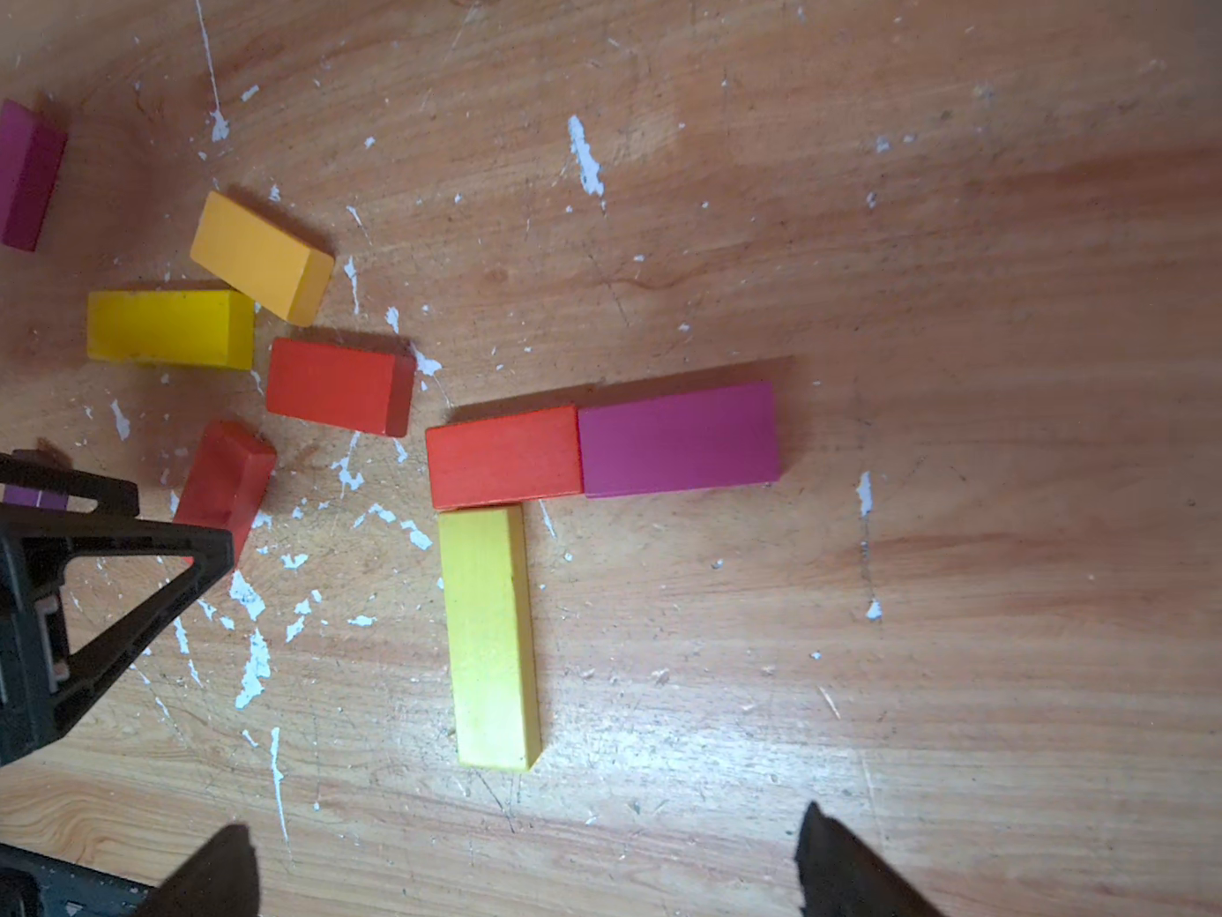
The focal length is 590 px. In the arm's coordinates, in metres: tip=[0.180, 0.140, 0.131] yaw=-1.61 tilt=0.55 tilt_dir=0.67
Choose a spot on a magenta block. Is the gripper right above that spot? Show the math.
Magenta block: at (696, 438)
Going straight down, the gripper lands at: (662, 654)
Error right in the image ≈ 0.011 m
Error up in the image ≈ 0.068 m
Image right, in the arm's axes = (cos(yaw), sin(yaw)) = (cos(-1.61), sin(-1.61)) = (-0.039, -0.999)
Image up, in the arm's axes = (-sin(yaw), cos(yaw)) = (0.999, -0.039)
Move = error right · image right + error up · image up = 0.011 · (-0.039, -0.999) + 0.068 · (0.999, -0.039) = (0.068, -0.014) m
Goal = tip + move = (0.180, 0.140) + (0.068, -0.014) = (0.248, 0.126) m
Length of the move = √(0.068² + (-0.014)²) = 0.069 m
Lined up (within 0.02 m)? 0.069 ≥ 0.02, so no
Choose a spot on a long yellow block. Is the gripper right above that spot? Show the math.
Long yellow block: at (190, 328)
Going straight down, the gripper lands at: (662, 654)
Error right in the image ≈ -0.200 m
Error up in the image ≈ 0.115 m
Image right, in the arm's axes = (cos(yaw), sin(yaw)) = (cos(-1.61), sin(-1.61)) = (-0.039, -0.999)
Image up, in the arm's axes = (-sin(yaw), cos(yaw)) = (0.999, -0.039)
Move = error right · image right + error up · image up = -0.200 · (-0.039, -0.999) + 0.115 · (0.999, -0.039) = (0.123, 0.195) m
Goal = tip + move = (0.180, 0.140) + (0.123, 0.195) = (0.303, 0.335) m
Length of the move = √(0.123² + 0.195²) = 0.231 m
Lined up (within 0.02 m)? 0.231 ≥ 0.02, so no
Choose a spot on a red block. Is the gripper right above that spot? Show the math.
Red block: at (338, 387)
Going straight down, the gripper lands at: (662, 654)
Error right in the image ≈ -0.125 m
Error up in the image ≈ 0.089 m
Image right, in the arm's axes = (cos(yaw), sin(yaw)) = (cos(-1.61), sin(-1.61)) = (-0.039, -0.999)
Image up, in the arm's axes = (-sin(yaw), cos(yaw)) = (0.999, -0.039)
Move = error right · image right + error up · image up = -0.125 · (-0.039, -0.999) + 0.089 · (0.999, -0.039) = (0.094, 0.121) m
Goal = tip + move = (0.180, 0.140) + (0.094, 0.121) = (0.274, 0.261) m
Length of the move = √(0.094² + 0.121²) = 0.153 m
Lined up (within 0.02 m)? 0.153 ≥ 0.02, so no
